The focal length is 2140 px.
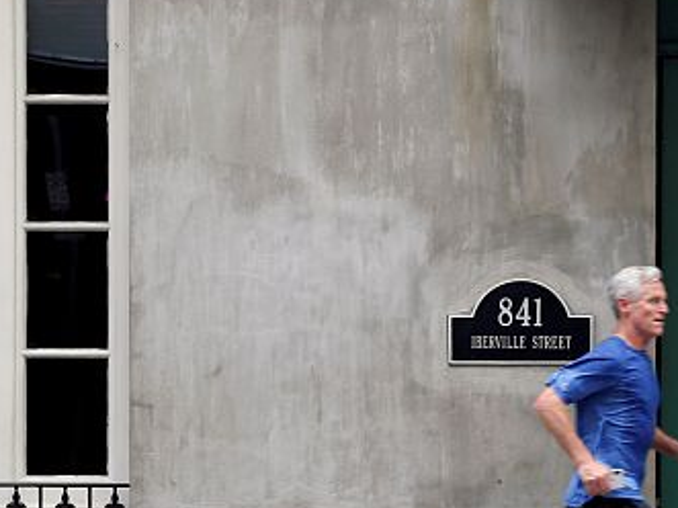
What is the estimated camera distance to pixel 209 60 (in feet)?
30.3

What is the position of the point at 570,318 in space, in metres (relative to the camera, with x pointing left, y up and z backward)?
(-0.99, -0.28, -9.19)

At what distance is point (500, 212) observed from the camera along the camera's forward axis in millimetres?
9191

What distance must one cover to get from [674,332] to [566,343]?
1.70 ft

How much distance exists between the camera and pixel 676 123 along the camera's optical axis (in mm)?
9352

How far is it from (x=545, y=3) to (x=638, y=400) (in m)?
2.07

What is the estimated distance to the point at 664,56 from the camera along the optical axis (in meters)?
9.34

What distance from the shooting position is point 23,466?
9.47 metres

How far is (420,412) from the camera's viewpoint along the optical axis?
9224 millimetres

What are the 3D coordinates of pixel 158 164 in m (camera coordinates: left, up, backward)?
(0.78, 0.39, -9.24)

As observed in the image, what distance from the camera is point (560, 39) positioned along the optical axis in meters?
9.16

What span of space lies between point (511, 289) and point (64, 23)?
231 cm

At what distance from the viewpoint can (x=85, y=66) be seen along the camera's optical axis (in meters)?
9.50

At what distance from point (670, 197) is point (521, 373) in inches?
40.1

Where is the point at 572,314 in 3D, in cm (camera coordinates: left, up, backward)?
(-100, -26, -920)

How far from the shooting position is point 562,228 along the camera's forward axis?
30.1 feet

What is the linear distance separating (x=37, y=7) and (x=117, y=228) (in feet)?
3.44
